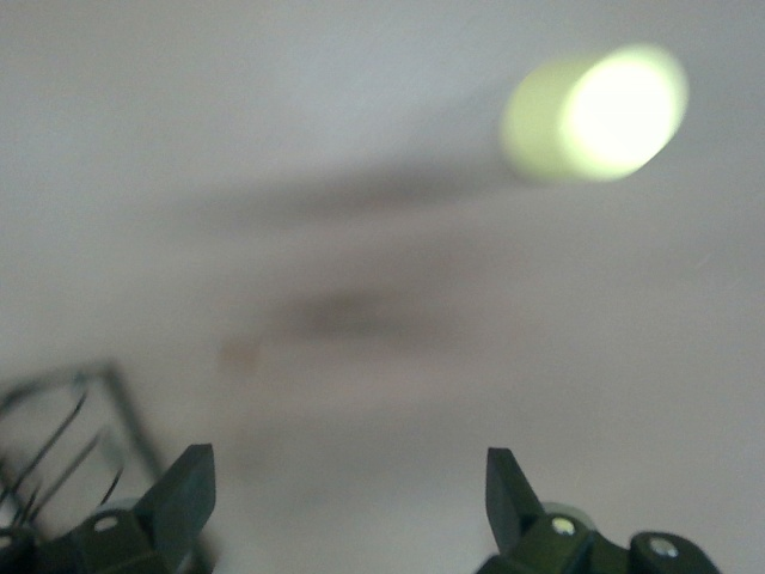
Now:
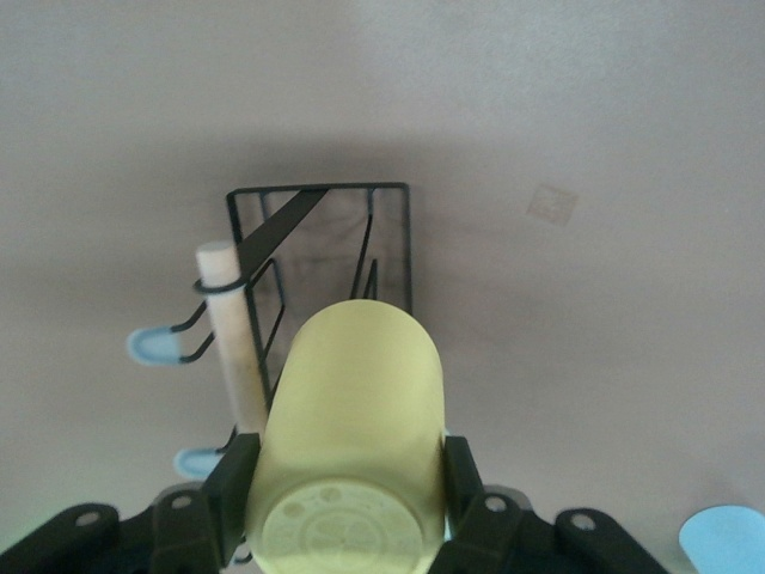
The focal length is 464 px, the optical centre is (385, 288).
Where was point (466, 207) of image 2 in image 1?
[170, 369]
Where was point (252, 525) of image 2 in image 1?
moved
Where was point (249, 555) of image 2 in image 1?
out of view
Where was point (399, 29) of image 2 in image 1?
[54, 244]
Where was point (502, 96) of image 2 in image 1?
[161, 277]
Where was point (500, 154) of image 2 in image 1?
[179, 322]
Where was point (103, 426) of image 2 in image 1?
out of view
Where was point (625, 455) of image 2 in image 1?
[409, 546]
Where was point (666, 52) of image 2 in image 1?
[278, 219]
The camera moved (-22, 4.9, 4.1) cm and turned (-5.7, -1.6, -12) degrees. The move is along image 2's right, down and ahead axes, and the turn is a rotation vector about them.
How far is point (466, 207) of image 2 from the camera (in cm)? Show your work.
In image 1: (170, 369)
Lens distortion: small
Without the rotation = (170, 369) rotated by (5.7, 1.6, 12) degrees = (180, 278)
Shift in x = 180 − 466 = -286 px
Pixels from centre = 180 − 385 = -205 px
Depth = (focal length × move right − pixels from centre × move ahead) ÷ shift = (464 × (-22) − (-205) × 4.1) ÷ (-286) = (-10208 − (-840.5)) ÷ (-286) = -9367.5 ÷ (-286) = 32.8 cm
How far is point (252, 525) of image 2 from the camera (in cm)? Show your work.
In image 1: it moved, so can't triangulate
Depth by eye ≈ 12.5 cm
